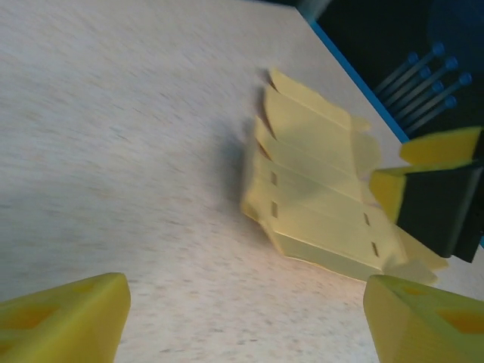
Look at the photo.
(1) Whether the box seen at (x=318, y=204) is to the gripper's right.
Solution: yes
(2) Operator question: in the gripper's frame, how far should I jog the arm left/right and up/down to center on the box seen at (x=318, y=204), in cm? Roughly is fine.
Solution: right 9 / down 12
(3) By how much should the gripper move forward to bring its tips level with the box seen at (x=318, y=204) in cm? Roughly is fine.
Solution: 24
